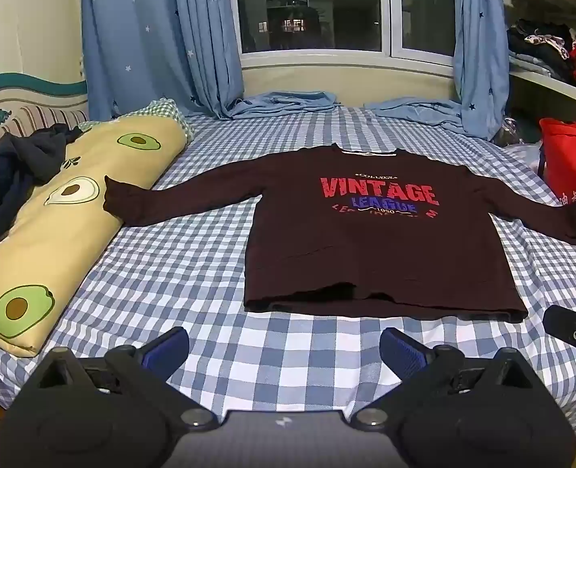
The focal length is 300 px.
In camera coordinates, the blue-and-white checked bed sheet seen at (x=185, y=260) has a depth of 52.6 cm.
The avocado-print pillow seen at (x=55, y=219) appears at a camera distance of 48.8 cm.
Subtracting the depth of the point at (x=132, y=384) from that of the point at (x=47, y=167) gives 57.4 cm.
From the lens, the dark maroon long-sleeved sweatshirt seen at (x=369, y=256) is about 47.3 cm away.
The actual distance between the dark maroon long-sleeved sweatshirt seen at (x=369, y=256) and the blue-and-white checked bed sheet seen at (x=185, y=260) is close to 32.5 cm.
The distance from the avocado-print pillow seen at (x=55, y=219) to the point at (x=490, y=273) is 83.6 cm.
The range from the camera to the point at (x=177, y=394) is 6.5 cm.
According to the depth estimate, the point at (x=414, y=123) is 119.8 cm from the camera.
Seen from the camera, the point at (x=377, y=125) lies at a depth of 115.8 cm.
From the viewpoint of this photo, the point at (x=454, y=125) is 115.7 cm away.
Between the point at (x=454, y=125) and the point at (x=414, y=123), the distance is 19.8 cm.
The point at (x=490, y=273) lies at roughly 41.9 cm from the camera.
